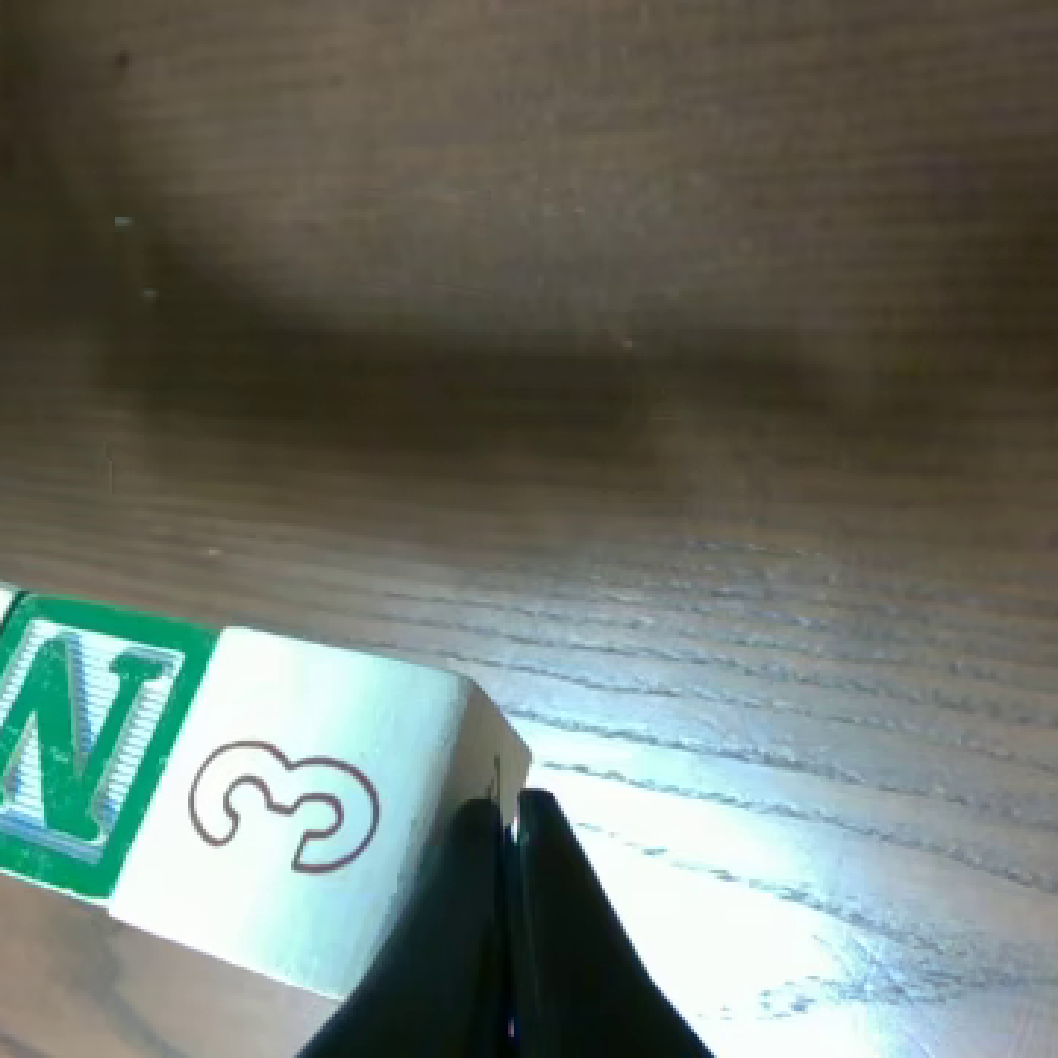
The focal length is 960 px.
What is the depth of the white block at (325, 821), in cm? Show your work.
Real span ≈ 3.0 cm
Opposite edges: (264, 974), (389, 662)
Apparent span = √((389 − 264)² + (974 − 662)²) = 336 px
Depth = focal length × real span / apparent span = 960 × 3.0 / 336 = 8.6 cm
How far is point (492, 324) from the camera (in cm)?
18.1
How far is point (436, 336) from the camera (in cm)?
18.5
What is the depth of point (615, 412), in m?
0.174
